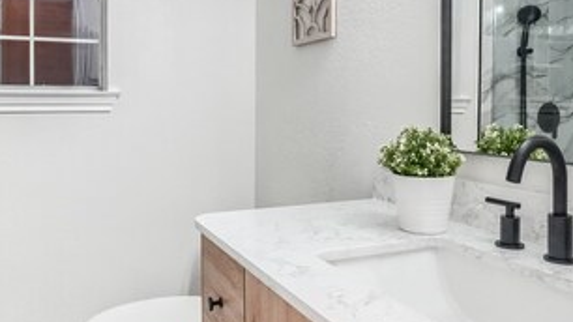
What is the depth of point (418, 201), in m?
1.182
